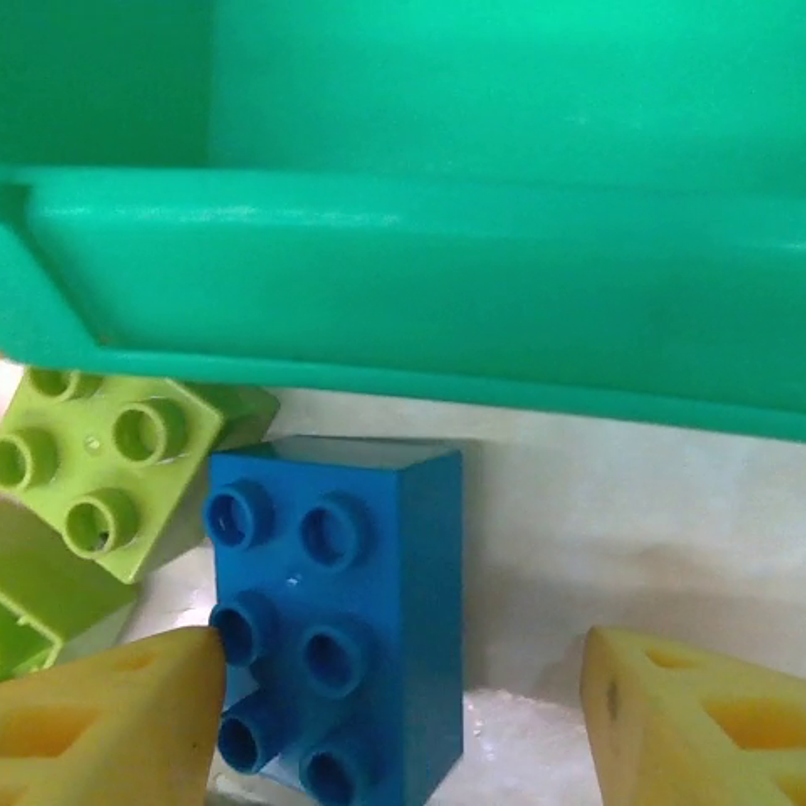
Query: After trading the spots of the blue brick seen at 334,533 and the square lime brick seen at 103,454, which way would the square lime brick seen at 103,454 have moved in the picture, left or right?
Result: Right.
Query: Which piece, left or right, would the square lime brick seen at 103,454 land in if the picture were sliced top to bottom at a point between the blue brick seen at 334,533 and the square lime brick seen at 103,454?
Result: Left.
